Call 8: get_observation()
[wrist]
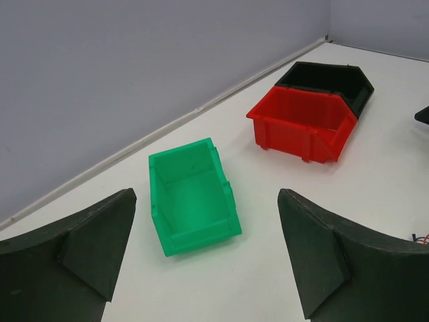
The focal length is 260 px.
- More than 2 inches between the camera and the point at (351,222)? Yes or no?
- yes
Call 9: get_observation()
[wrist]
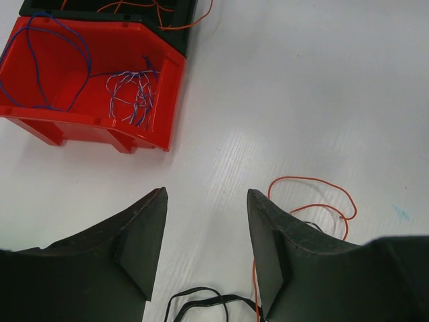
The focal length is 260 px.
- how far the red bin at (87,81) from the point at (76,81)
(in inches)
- ~0.6 inches
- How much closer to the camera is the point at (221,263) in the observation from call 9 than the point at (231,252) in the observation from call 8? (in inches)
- 5.2 inches
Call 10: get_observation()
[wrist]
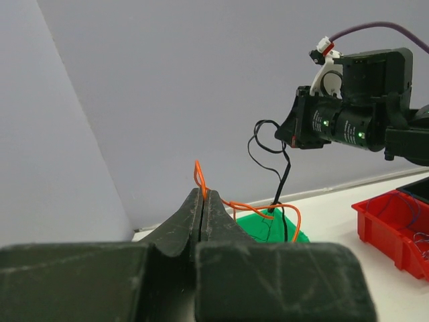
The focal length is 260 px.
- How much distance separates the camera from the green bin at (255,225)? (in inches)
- ~24.3 inches
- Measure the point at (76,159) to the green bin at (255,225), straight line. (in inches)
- ~17.6 inches
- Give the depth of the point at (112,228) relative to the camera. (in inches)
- ~28.3 inches
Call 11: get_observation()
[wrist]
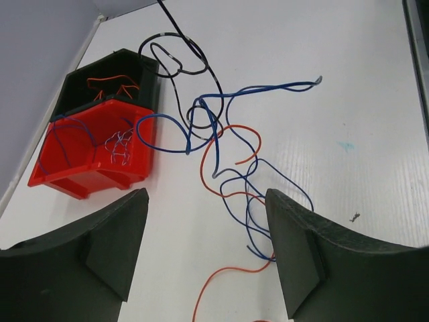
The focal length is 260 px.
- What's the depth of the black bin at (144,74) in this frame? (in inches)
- ~18.2 inches
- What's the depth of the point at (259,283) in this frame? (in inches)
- ~10.9 inches
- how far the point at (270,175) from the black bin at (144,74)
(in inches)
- ~11.6 inches
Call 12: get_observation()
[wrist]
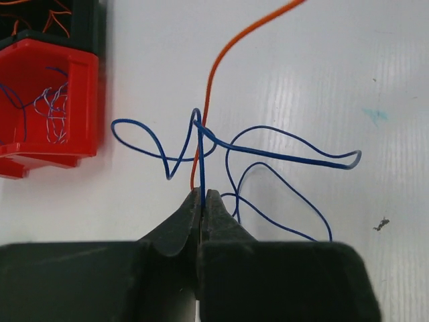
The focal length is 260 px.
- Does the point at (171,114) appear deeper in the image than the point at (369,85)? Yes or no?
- yes
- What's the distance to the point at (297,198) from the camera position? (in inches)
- ~8.5 inches
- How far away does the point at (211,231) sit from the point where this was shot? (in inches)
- ~3.4 inches
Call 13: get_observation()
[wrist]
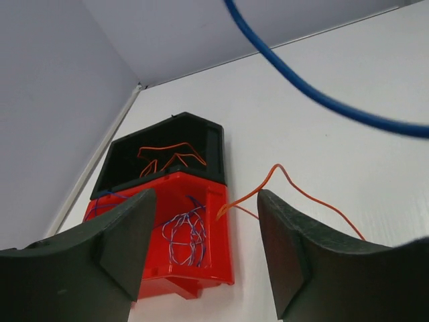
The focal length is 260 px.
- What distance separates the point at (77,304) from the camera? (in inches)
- ~2.7 inches
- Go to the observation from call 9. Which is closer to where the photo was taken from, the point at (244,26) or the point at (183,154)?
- the point at (183,154)
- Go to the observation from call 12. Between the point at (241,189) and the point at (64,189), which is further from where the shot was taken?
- the point at (64,189)
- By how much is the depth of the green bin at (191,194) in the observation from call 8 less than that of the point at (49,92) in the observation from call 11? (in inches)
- 6.7 inches
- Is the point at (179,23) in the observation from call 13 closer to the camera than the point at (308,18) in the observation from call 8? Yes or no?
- yes
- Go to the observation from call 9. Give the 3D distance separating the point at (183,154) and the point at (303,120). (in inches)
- ~5.8 inches
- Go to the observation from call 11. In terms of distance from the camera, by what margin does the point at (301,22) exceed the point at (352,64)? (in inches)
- ~2.9 inches
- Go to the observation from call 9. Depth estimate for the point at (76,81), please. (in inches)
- ~13.5 inches
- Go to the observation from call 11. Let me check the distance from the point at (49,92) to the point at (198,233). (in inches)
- ~23.0 inches
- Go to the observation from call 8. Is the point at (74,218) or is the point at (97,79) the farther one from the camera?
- the point at (97,79)
